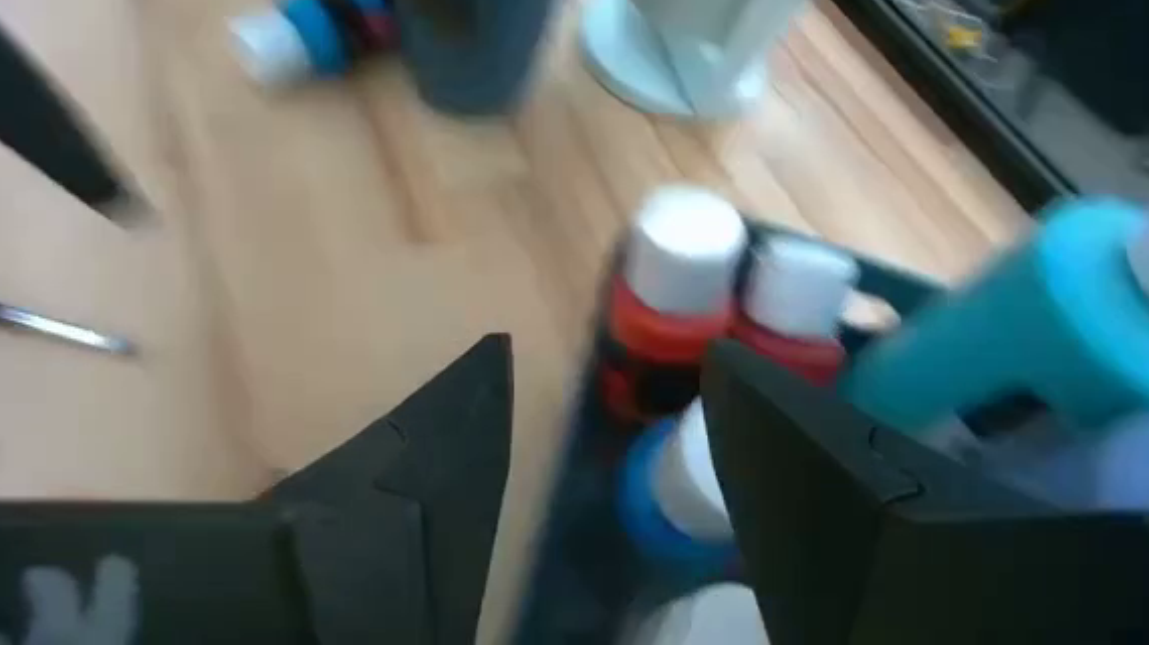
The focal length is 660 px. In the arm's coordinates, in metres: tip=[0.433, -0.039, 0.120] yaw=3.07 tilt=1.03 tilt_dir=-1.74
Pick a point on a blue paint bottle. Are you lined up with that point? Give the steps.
Blue paint bottle: pixel (1071, 331)
Going straight down, the gripper lands at: (548, 541)
Gap right in the image ≈ 0.085 m
Gap up in the image ≈ 0.015 m
Image right, in the arm's axes = (cos(yaw), sin(yaw)) = (cos(3.07), sin(3.07)) = (-0.997, 0.072)
Image up, in the arm's axes = (-sin(yaw), cos(yaw)) = (-0.072, -0.997)
Move = gap right * image right + gap up * image up = 0.085 * (-0.997, 0.072) + 0.015 * (-0.072, -0.997) = (-0.086, -0.009) m
New position = tip + move = (0.433, -0.039) + (-0.086, -0.009) = (0.347, -0.048) m
Length of the move = sqrt((-0.086)^2 + (-0.009)^2) = 0.086 m
Lined up (within 0.02 m)? 0.086 >= 0.02, so no
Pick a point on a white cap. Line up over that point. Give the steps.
White cap: pixel (690, 230)
Going straight down, the gripper lands at: (548, 541)
Gap right in the image ≈ 0.025 m
Gap up in the image ≈ 0.056 m
Image right, in the arm's axes = (cos(yaw), sin(yaw)) = (cos(3.07), sin(3.07)) = (-0.997, 0.072)
Image up, in the arm's axes = (-sin(yaw), cos(yaw)) = (-0.072, -0.997)
Move = gap right * image right + gap up * image up = 0.025 * (-0.997, 0.072) + 0.056 * (-0.072, -0.997) = (-0.029, -0.054) m
New position = tip + move = (0.433, -0.039) + (-0.029, -0.054) = (0.404, -0.093) m
Length of the move = sqrt((-0.029)^2 + (-0.054)^2) = 0.061 m
Lined up before the move (within 0.02 m)? 0.061 >= 0.02, so no
